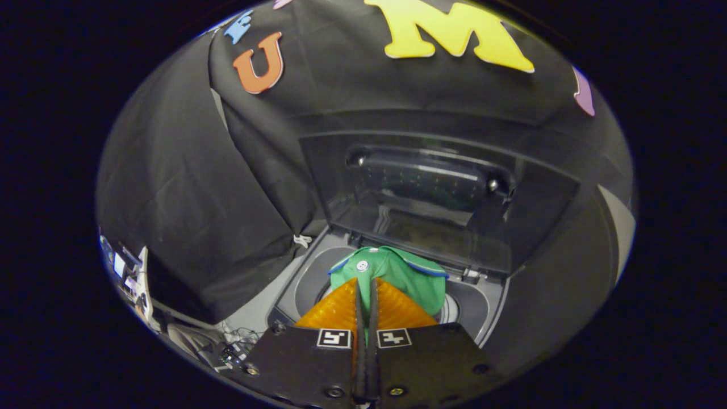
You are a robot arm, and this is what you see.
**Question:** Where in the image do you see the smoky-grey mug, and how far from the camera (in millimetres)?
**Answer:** Smoky-grey mug not visible.

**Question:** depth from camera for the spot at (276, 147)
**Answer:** About 667 mm.

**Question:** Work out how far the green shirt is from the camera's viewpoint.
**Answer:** About 146 mm.

